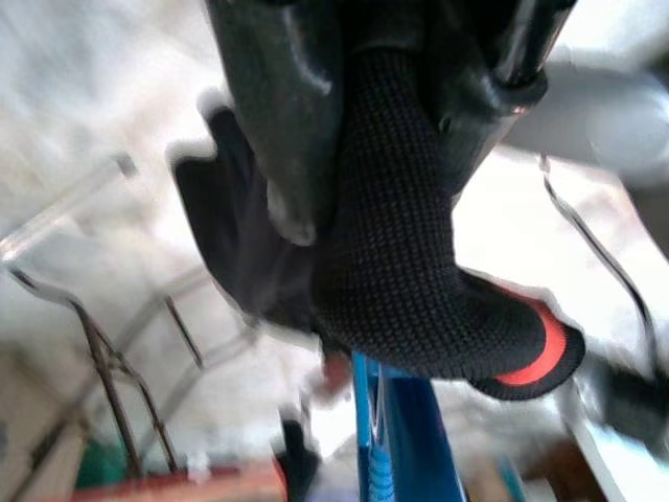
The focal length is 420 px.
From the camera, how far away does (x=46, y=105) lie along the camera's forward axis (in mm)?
838

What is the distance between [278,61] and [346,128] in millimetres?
14

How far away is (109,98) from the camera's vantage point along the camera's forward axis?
2.775 ft

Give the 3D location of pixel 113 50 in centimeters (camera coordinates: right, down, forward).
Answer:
(-41.7, -39.6, 79.3)

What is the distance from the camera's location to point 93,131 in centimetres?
88.2

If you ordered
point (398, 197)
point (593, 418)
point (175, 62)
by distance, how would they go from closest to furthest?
point (398, 197) → point (593, 418) → point (175, 62)

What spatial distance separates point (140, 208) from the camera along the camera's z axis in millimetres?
1028

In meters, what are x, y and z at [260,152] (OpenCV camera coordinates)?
(-0.011, -0.016, 0.064)

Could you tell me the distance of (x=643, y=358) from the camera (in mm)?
317

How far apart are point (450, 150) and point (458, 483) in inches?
2.79

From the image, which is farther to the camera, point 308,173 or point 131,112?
point 131,112

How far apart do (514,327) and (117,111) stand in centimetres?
98.1

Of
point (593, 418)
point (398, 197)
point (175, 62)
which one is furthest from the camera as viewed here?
point (175, 62)

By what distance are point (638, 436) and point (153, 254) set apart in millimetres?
1112

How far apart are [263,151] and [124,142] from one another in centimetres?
98.0

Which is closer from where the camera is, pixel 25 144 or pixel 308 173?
pixel 308 173

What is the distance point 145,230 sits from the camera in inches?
42.48

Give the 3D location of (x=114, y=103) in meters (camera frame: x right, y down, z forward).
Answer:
(-0.446, -0.318, 0.853)

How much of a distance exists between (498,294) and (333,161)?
32 millimetres

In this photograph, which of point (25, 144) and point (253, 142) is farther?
point (25, 144)

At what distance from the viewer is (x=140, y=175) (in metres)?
0.964

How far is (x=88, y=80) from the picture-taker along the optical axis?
2.691ft

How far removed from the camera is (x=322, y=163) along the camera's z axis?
6.2 centimetres
